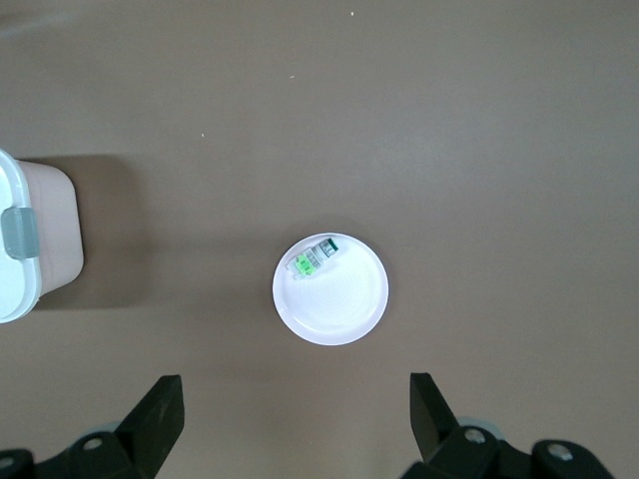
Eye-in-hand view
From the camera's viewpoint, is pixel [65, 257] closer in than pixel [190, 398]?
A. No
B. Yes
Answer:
B. Yes
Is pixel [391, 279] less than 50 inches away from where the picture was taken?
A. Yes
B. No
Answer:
A. Yes
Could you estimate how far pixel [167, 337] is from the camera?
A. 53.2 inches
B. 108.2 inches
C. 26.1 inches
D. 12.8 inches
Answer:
C. 26.1 inches
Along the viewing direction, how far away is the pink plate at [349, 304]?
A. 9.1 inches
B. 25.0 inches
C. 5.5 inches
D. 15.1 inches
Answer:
B. 25.0 inches
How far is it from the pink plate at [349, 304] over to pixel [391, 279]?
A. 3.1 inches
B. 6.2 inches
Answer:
A. 3.1 inches
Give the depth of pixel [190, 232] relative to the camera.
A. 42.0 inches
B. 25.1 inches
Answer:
B. 25.1 inches
